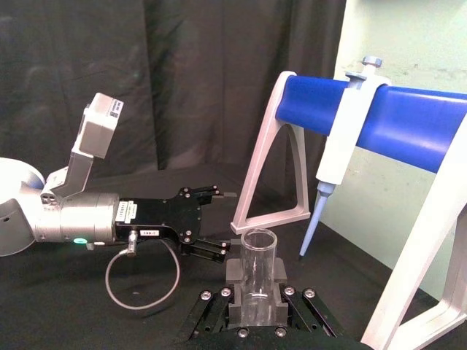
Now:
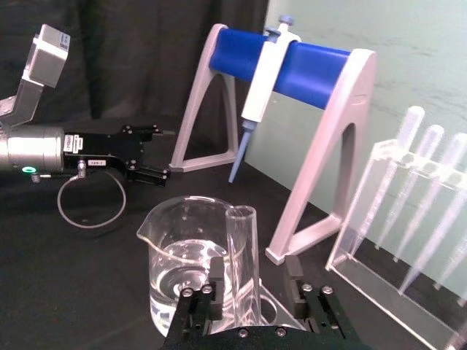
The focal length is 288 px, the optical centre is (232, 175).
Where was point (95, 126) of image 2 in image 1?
[161, 177]
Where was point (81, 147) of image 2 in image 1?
[134, 216]
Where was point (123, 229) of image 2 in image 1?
[175, 307]
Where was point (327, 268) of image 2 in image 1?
out of view
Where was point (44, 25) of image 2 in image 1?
[98, 94]
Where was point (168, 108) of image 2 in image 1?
[232, 156]
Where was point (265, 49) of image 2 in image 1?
[345, 97]
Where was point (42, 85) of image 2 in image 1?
[92, 156]
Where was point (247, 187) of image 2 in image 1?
[322, 253]
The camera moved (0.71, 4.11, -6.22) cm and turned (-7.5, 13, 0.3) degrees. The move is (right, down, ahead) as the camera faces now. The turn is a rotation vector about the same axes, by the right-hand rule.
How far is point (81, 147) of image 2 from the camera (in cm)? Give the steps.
Same point in image 1: (134, 216)
Lens distortion: small
Corrected for the turn = (134, 216) rotated by (7.5, -13, -0.3) degrees = (55, 181)
Parallax in y = 181 - 147 = 34 px
Pixels from centre = 181 - 175 = 6 px
Depth = (focal length · move down - pixels from centre · move ahead) / parallax = (288 · 4.11 - 6 · (-6.22)) / 34 = (1183.68 - (-37.32)) / 34 = 1221 / 34 = 35.9 cm
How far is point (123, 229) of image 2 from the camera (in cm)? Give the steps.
Same point in image 1: (175, 307)
Lens distortion: small
Corrected for the turn = (175, 307) rotated by (7.5, -13, -0.3) degrees = (108, 272)
Parallax in y = 272 - 229 = 43 px
Pixels from centre = 272 - 175 = 97 px
Depth = (focal length · move down - pixels from centre · move ahead) / parallax = (288 · 4.11 - 97 · (-6.22)) / 43 = (1183.68 - (-603.34)) / 43 = 1787.02 / 43 = 41.6 cm
